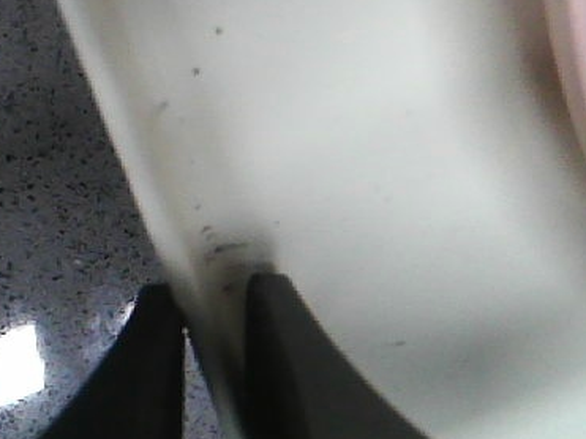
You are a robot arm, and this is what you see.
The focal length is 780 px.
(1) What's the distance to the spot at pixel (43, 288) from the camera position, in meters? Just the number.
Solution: 0.245
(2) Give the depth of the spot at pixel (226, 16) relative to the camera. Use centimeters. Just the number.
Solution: 11.3
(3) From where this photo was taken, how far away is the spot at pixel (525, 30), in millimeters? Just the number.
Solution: 124
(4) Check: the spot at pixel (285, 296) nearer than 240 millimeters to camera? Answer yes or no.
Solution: Yes.
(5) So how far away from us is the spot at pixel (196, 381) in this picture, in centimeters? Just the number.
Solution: 27.0
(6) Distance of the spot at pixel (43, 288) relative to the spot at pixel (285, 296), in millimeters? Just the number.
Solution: 154
